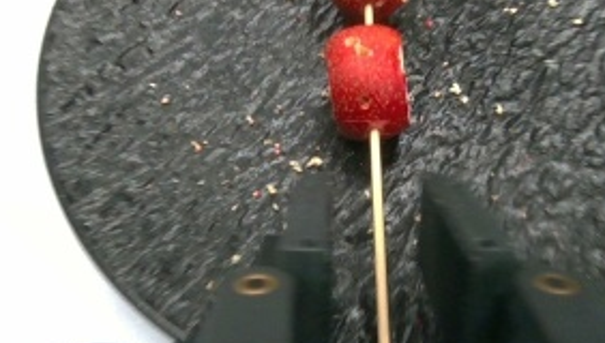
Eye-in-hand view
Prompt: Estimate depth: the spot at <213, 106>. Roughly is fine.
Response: approx. 14 cm

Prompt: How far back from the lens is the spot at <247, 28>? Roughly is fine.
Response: approx. 16 cm

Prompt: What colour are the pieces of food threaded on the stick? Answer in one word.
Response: Red

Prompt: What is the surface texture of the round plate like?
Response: It has a rough, rippled texture resembling slate.

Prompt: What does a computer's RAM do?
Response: It temporarily holds the data and programs that the computer is currently using.

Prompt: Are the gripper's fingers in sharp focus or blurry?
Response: The gripper's fingers are blurry.

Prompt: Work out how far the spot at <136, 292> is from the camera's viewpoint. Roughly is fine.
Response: approx. 11 cm

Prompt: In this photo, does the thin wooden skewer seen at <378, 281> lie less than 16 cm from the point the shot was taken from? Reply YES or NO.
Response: YES

